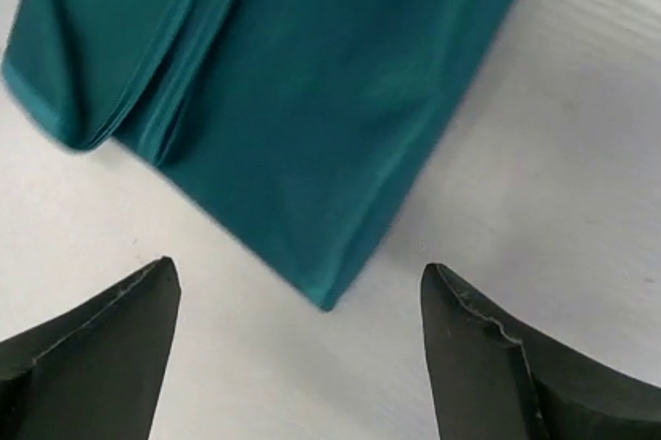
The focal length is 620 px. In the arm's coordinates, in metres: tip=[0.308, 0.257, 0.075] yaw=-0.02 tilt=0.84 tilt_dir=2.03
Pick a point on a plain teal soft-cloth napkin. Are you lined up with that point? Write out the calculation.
Plain teal soft-cloth napkin: pixel (266, 2)
Spot straight below the gripper: (387, 236)
Error right in the picture ≈ -0.038 m
Error up in the picture ≈ 0.073 m
Picture right, in the arm's axes = (cos(yaw), sin(yaw)) = (cos(-0.02), sin(-0.02)) = (1.000, -0.020)
Picture up, in the arm's axes = (-sin(yaw), cos(yaw)) = (0.020, 1.000)
Move = error right × picture right + error up × picture up = -0.038 × (1.000, -0.020) + 0.073 × (0.020, 1.000) = (-0.037, 0.074) m
Target = tip + move = (0.308, 0.257) + (-0.037, 0.074) = (0.271, 0.331) m
Length of the move = √((-0.037)² + 0.074²) = 0.083 m
Lined up (within 0.02 m)? 0.083 ≥ 0.02, so no
